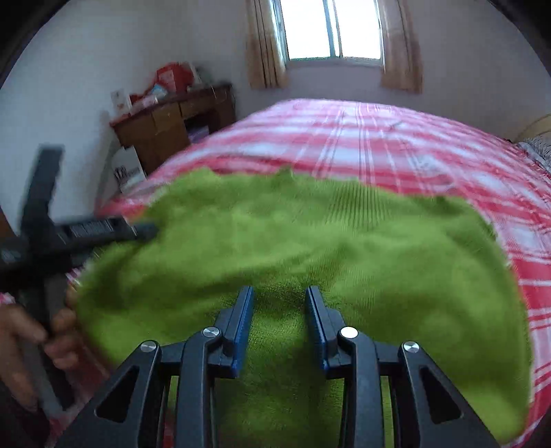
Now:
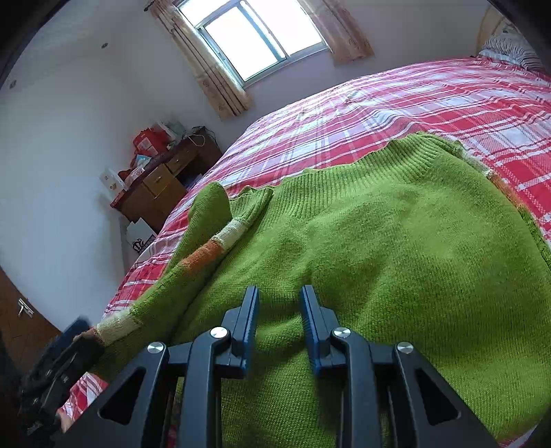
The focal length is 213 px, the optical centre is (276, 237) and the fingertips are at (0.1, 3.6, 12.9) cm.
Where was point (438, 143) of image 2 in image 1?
[479, 218]
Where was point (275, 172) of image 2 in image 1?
[316, 163]
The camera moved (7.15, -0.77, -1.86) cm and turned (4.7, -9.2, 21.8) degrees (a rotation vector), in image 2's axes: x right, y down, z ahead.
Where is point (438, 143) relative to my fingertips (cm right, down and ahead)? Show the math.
Match in image 1: (479, 218)
Lens distortion: too large to triangulate
Depth ≈ 13.8 cm
Right of the camera ≈ 14.9 cm
Down from the camera ≈ -8.6 cm
Offset = (right, down, depth) − fingertips = (14.9, -8.6, 13.8) − (0.1, 3.6, 12.9) = (14.8, -12.2, 0.9) cm
Between the fingers? no
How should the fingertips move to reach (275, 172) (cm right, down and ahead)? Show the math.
Match in image 1: (316, 163)
Lens distortion: small
Without the rotation = (316, 163) rotated by (-4.7, 9.2, -21.8) degrees = (322, 164)
Shift in x = 322 − 275 = 47 px
Pixels from centre = 322 − 276 = 46 px
Depth = (focal length × move right − pixels from centre × move ahead) / shift = (213 × 7.15 − 46 × (-1.86)) / 47 = (1522.95 − (-85.56)) / 47 = 1608.51 / 47 = 34.2 cm
Right of the camera ≈ -0.2 cm
Down from the camera ≈ -10.8 cm
Offset = (right, down, depth) − fingertips = (-0.2, -10.8, 34.2) − (0.1, 3.6, 12.9) = (-0.3, -14.4, 21.3) cm
Between the fingers? no
